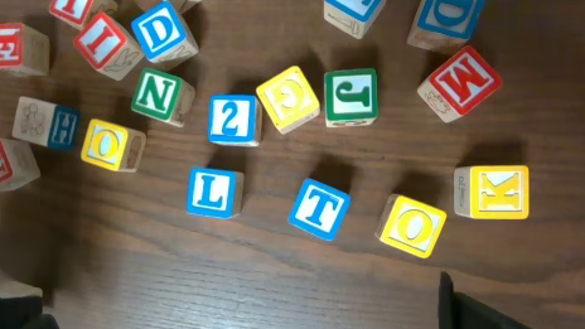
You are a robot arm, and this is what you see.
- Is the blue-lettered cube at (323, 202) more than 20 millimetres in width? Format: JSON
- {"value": true}
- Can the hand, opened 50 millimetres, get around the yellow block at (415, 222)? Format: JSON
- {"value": true}
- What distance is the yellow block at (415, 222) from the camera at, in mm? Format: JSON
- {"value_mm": 238}
